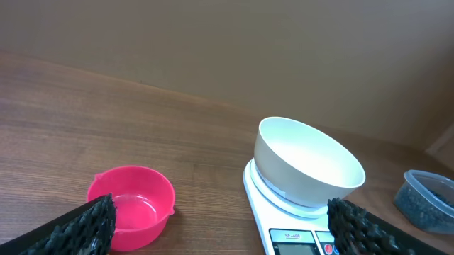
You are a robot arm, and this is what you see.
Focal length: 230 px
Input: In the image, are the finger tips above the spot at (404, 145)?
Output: no
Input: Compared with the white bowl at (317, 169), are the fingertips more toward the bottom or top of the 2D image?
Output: bottom
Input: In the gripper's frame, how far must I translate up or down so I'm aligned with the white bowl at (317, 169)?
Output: down: 18 cm
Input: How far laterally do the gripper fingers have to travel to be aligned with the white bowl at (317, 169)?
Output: right: 16 cm
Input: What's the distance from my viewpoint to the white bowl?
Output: 41 cm
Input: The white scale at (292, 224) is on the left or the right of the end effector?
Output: right
